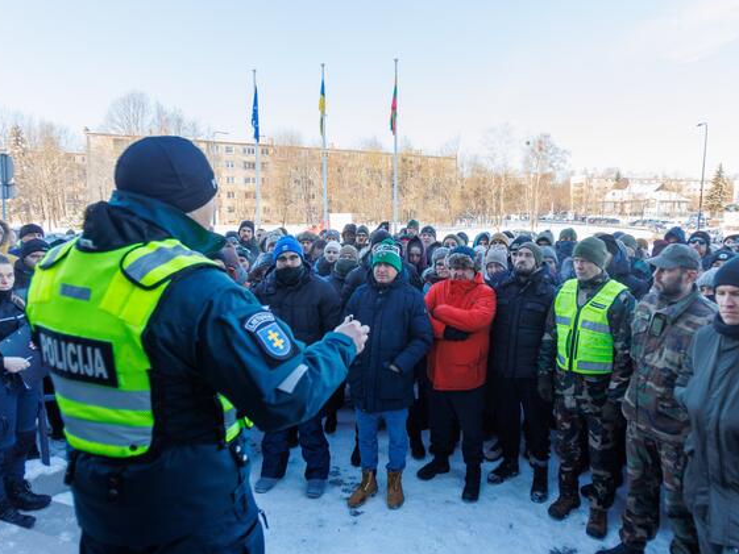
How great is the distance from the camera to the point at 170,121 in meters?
36.1

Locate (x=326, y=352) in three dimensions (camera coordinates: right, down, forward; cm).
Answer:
(-14, 26, 177)

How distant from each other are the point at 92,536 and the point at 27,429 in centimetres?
280

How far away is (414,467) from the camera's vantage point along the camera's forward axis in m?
4.66

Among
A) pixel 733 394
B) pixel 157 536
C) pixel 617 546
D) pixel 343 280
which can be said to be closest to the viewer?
pixel 157 536

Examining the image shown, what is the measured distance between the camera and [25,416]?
401 cm

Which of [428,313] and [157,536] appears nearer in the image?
[157,536]

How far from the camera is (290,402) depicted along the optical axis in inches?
60.8

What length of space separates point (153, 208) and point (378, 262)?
2.47m

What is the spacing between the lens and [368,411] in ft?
13.5

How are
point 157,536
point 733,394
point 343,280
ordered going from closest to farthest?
point 157,536
point 733,394
point 343,280

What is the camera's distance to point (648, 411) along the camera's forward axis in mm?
2933

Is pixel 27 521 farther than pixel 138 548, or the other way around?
pixel 27 521

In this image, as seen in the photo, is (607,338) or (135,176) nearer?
(135,176)

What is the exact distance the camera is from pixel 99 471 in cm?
164

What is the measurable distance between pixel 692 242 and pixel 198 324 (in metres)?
9.01

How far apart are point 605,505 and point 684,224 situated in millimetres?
49593

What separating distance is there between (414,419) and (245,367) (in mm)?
3747

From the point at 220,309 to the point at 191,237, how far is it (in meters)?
0.36

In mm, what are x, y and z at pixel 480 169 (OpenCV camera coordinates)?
(11589, -11188, 51458)

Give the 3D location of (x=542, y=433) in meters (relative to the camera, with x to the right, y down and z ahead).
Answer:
(1.44, 1.30, 4.08)

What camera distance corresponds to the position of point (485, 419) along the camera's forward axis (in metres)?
5.30

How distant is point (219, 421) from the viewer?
165cm
